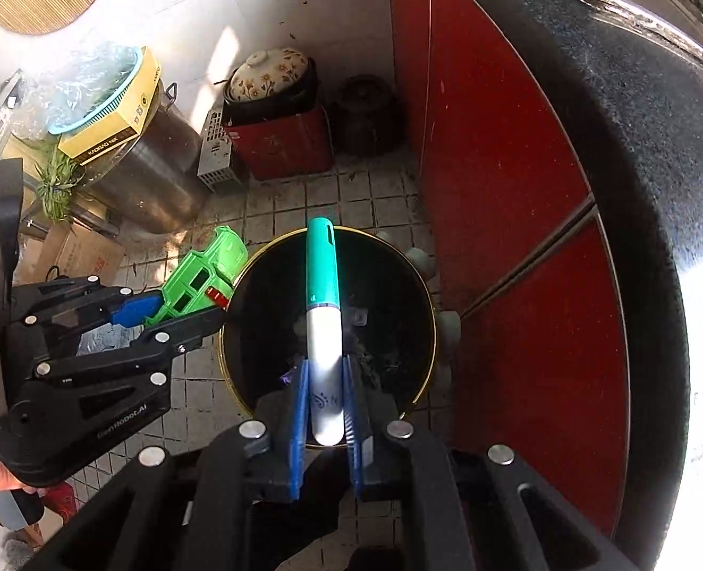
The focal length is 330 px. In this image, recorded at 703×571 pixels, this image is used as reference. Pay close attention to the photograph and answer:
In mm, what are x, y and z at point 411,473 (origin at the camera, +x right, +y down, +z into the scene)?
(14, 42, 64)

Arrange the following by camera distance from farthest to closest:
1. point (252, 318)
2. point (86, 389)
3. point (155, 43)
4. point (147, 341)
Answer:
1. point (155, 43)
2. point (252, 318)
3. point (147, 341)
4. point (86, 389)

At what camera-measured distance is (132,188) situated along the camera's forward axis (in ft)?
2.37

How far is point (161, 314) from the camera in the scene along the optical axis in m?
0.16

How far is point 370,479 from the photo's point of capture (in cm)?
6.5

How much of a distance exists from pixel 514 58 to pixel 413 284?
24.5 cm

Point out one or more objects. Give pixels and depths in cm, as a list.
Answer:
- marker (324,323): 12.6 cm

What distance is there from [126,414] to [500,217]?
340 mm

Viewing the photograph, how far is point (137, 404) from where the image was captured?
97 millimetres

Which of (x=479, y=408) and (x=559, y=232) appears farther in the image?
(x=479, y=408)

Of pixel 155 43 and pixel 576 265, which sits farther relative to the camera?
pixel 155 43

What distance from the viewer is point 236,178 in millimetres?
902

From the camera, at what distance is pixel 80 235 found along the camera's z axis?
793mm

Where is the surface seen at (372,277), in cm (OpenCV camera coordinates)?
(2.6, -1.0, 40.1)

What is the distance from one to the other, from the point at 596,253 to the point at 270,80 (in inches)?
30.62

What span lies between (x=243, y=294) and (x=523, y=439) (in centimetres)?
34.9

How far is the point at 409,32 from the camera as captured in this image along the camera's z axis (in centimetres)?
50.5

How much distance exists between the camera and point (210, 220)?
3.185ft
